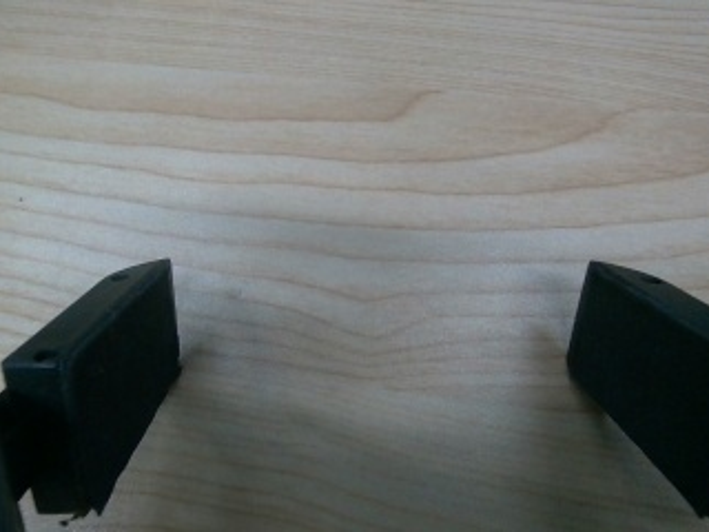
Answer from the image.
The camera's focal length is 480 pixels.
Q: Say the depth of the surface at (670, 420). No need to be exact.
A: roughly 7cm
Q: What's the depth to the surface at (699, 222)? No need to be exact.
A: roughly 12cm
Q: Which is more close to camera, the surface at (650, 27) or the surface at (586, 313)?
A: the surface at (586, 313)
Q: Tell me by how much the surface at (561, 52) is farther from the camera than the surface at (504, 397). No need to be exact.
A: roughly 5cm
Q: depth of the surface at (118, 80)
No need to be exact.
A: roughly 14cm
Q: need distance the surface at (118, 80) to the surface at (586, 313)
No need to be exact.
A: roughly 14cm
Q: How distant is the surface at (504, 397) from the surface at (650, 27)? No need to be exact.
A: roughly 13cm
